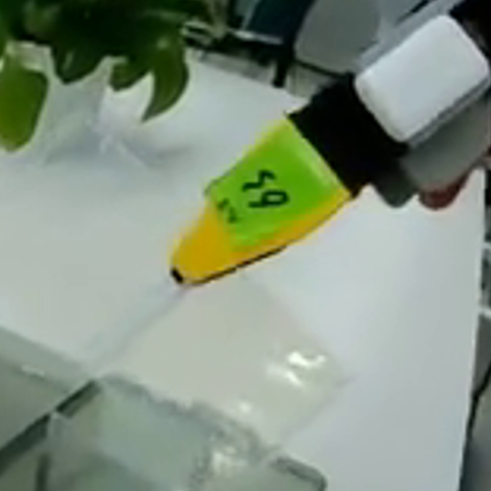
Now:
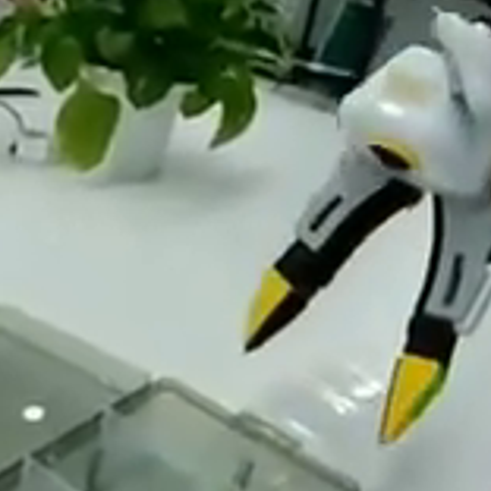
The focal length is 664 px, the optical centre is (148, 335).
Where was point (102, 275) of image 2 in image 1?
[36, 261]
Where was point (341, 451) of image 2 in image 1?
[298, 436]
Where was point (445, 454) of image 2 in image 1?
[405, 437]
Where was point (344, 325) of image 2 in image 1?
[290, 301]
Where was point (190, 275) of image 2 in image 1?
[128, 256]
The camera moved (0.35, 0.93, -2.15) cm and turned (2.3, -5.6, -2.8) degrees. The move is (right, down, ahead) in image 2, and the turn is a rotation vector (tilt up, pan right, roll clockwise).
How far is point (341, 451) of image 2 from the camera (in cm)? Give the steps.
In image 1: (298, 436)
Lens distortion: too large to triangulate
Estimated depth ~ 39.2 cm
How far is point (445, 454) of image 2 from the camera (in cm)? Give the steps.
In image 1: (405, 437)
Lens distortion: too large to triangulate
Estimated depth ~ 41.3 cm
